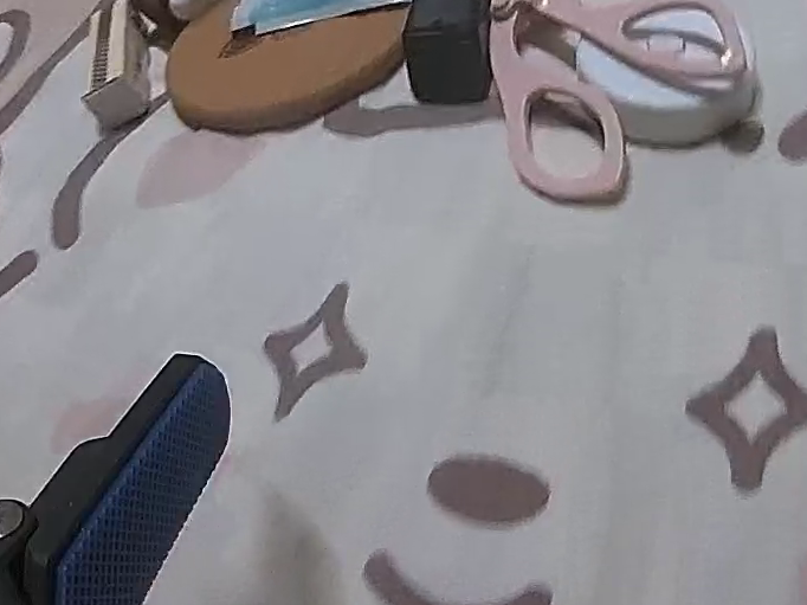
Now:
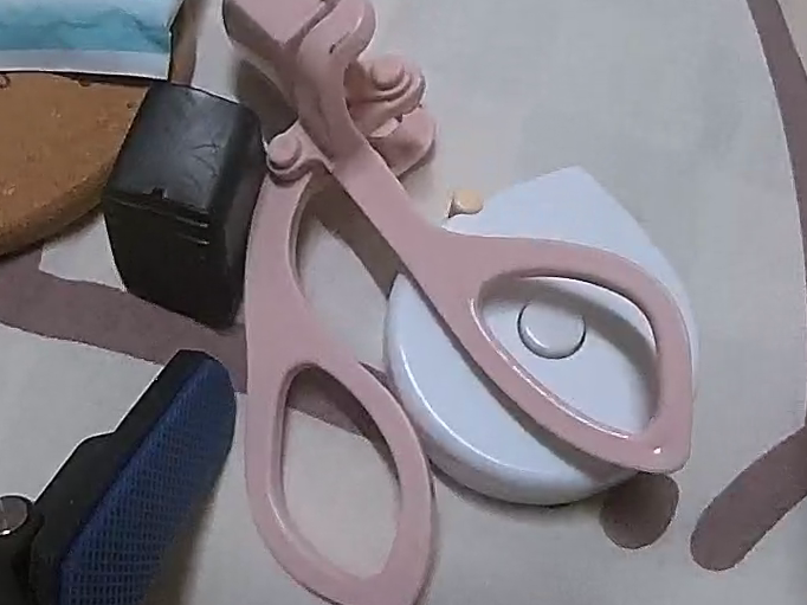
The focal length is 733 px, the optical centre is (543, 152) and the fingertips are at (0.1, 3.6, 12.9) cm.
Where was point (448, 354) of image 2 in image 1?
[614, 64]
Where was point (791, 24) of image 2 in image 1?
out of view
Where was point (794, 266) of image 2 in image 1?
out of view
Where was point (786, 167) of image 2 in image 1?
out of view
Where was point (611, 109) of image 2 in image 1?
out of view
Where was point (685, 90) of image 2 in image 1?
out of view
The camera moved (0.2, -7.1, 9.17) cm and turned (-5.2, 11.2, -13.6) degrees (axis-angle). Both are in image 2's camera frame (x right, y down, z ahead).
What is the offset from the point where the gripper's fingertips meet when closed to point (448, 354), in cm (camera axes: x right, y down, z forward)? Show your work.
In image 1: (614, 64)
Lens distortion: small
Corrected for the turn = (614, 64) rotated by (5.2, -11.2, 13.6) degrees = (498, -1)
Parallax in y = -1 − 354 = -355 px
Pixels from centre = -1 − 152 = -153 px
Depth = (focal length × move down − pixels from centre × move ahead) / parallax = (733 × (-7.1) − (-153) × 9.17) / (-355) = (-5204.3 − (-1403.01)) / (-355) = -3801.29 / (-355) = 10.7 cm
Right of the camera = (x − centre x) × depth / focal length = (448 − 543) × 10.7 / 733 = -1.4 cm
Down from the camera = (y − centre y) × depth / focal length = (354 − 152) × 10.7 / 733 = 2.9 cm
Offset = (right, down, depth) − fingertips = (-1.4, 2.9, 10.7) − (0.1, 3.6, 12.9) = (-1.5, -0.7, -2.2) cm
Between the fingers? maybe
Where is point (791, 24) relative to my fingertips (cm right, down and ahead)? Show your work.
In image 1: out of view, so can't triangulate
Depth ≈ 19.4 cm
Right of the camera ≈ 6.9 cm
Down from the camera ≈ -3.6 cm
Offset = (right, down, depth) − fingertips = (6.9, -3.6, 19.4) − (0.1, 3.6, 12.9) = (6.8, -7.2, 6.5) cm
Between the fingers? no
